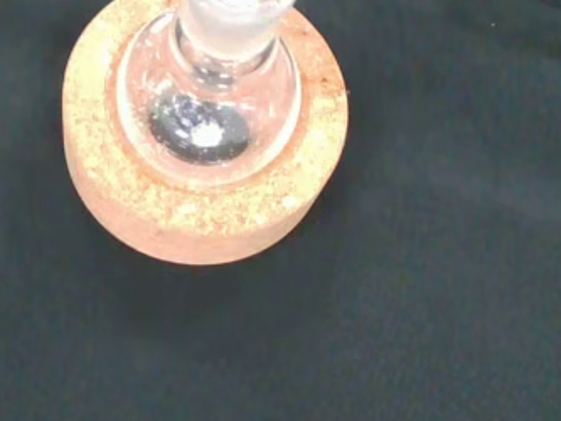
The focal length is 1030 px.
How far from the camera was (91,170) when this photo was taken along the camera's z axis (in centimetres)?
27.3

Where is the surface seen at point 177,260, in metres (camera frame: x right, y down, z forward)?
(-0.030, 0.014, 0.294)

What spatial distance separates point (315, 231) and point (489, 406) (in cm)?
7.1

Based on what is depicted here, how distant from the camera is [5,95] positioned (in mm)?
303

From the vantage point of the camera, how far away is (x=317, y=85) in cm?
29.2

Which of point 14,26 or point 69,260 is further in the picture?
point 14,26

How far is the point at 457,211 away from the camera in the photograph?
0.319 metres

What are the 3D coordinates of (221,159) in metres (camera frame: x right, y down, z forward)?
(-0.016, -0.014, 0.279)

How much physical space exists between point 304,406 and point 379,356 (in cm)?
2.7

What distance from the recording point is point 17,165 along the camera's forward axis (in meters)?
0.297

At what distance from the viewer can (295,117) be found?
28.5 centimetres

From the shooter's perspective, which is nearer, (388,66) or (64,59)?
(64,59)

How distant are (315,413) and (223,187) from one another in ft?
0.228

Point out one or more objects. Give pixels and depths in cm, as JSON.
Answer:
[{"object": "flask", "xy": [204, 73], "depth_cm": 25.5}]

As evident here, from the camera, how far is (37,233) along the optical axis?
292mm

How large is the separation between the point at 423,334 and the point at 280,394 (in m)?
0.047

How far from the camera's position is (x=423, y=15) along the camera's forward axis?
0.340m
